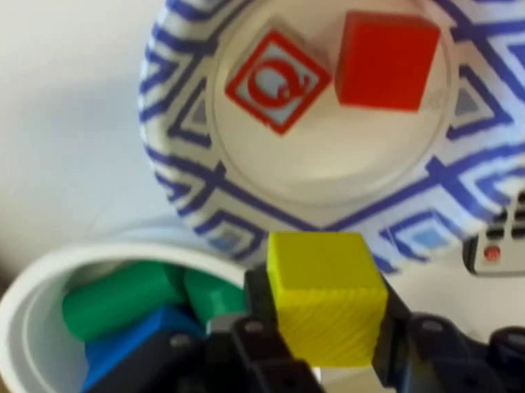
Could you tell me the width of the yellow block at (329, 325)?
3.2cm
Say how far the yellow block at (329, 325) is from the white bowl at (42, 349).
15.1cm
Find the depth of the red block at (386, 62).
18.7cm
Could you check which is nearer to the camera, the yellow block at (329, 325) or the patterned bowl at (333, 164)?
The yellow block
